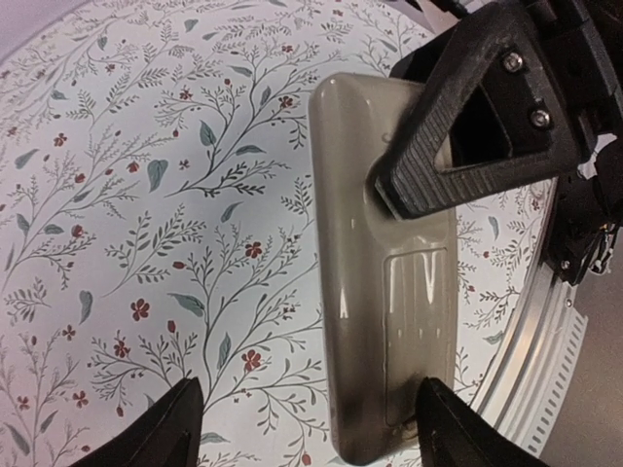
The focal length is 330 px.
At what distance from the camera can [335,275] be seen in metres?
0.090

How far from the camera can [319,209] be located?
94mm

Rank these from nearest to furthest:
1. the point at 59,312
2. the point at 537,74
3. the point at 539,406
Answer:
the point at 537,74 < the point at 59,312 < the point at 539,406

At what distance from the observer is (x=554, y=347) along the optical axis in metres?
0.286

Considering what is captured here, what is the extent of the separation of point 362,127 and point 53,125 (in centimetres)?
35.3

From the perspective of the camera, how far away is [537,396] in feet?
0.860

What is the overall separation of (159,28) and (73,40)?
0.126 metres

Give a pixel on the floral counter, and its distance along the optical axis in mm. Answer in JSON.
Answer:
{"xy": [146, 195], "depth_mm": 266}

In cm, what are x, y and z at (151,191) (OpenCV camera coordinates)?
(-13.8, -3.3, 26.8)

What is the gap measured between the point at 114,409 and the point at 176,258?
5.28 inches

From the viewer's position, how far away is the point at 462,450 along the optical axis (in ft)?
0.200

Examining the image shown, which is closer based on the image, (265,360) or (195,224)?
(265,360)

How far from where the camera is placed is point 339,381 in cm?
9.2

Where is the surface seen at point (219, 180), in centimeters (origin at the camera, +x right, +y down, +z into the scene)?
(-7.9, -4.2, 28.4)

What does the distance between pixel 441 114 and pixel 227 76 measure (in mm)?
307

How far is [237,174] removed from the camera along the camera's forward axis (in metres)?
0.289

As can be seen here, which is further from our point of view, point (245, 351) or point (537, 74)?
point (245, 351)

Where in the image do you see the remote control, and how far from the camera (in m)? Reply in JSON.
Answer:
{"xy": [384, 282], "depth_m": 0.089}

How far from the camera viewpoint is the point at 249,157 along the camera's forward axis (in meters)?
0.298
